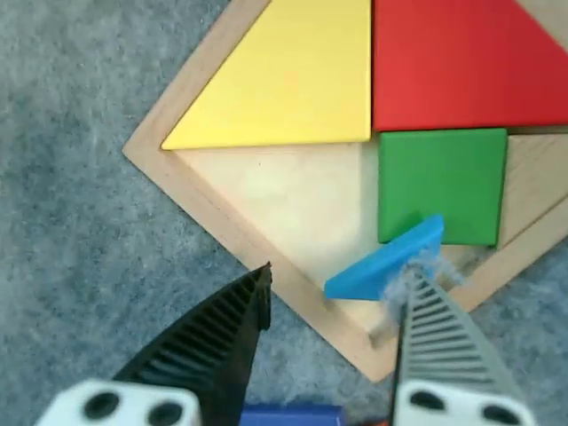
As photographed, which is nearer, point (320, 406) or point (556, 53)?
point (556, 53)

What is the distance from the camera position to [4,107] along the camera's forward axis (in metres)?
0.141

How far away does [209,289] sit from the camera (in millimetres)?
146

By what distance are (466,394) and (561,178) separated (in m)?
0.075

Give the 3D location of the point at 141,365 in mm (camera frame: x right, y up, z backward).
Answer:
(-31, -33, -86)

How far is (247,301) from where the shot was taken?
0.112 m

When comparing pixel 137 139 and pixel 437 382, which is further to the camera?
pixel 137 139

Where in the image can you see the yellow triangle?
[284, 83]

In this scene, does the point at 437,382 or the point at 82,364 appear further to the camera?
the point at 82,364

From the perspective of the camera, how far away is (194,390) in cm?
7.9

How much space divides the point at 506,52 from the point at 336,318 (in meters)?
0.095

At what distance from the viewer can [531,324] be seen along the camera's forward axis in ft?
0.424

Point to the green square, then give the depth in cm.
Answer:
[445,182], 11.9 cm

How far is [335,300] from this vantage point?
139 millimetres

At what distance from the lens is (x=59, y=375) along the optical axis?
0.169m

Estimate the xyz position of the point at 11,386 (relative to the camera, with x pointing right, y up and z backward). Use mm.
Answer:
(-120, -77, -176)

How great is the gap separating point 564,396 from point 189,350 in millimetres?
127

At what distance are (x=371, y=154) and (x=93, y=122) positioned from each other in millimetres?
94

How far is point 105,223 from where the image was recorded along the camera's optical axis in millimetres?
146
